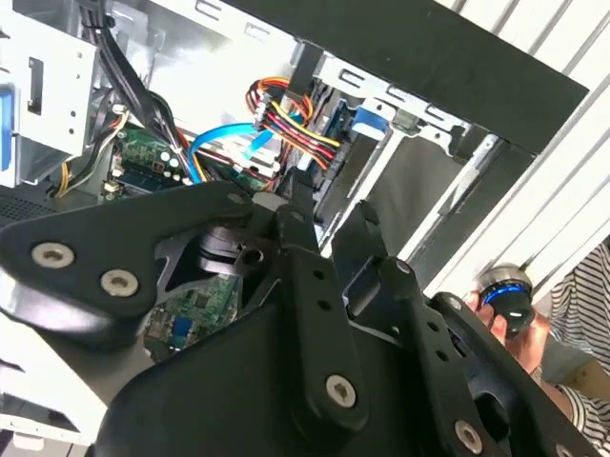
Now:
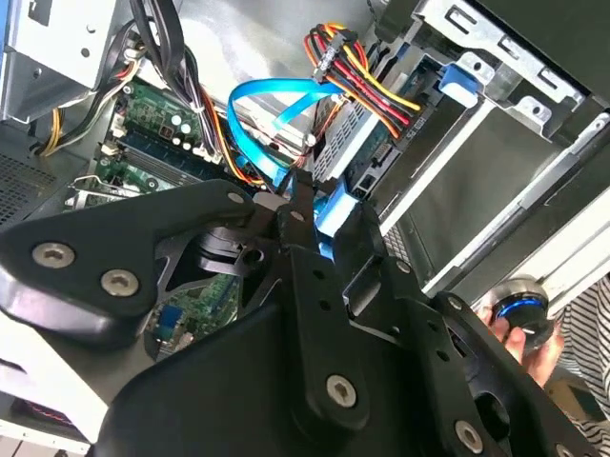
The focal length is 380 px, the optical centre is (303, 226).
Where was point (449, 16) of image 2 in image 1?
[341, 77]
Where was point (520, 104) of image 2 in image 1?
[423, 132]
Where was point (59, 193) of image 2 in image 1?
hidden
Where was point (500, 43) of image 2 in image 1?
[388, 91]
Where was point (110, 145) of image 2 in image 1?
[111, 183]
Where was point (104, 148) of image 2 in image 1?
[106, 186]
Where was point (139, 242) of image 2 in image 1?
on the gripper
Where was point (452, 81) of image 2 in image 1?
[360, 121]
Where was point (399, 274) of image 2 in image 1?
on the gripper
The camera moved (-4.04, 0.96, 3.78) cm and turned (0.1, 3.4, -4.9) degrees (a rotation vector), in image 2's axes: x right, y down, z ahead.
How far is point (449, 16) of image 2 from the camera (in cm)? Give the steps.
Same point in image 1: (341, 77)
Lens distortion: small
Corrected for the turn = (341, 77) rotated by (-0.1, -3.4, 4.9) degrees = (331, 81)
Shift in x = 331 − 449 = -118 px
Pixels from centre = 331 − 303 = 28 px
Depth = (focal length × move right − pixels from centre × move ahead) / shift = (380 × (-4.04) − 28 × 3.78) / (-118) = (-1535.2 − 105.84) / (-118) = -1641.04 / (-118) = 13.9 cm
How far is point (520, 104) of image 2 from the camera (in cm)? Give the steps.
Same point in image 1: (423, 132)
Lens distortion: small
Corrected for the turn = (423, 132) rotated by (-0.1, -3.4, 4.9) degrees = (406, 144)
Shift in x = 406 − 520 = -114 px
Pixels from centre = 406 − 303 = 103 px
Depth = (focal length × move right − pixels from centre × move ahead) / shift = (380 × (-4.04) − 103 × 3.78) / (-114) = (-1535.2 − 389.34) / (-114) = -1924.54 / (-114) = 16.9 cm
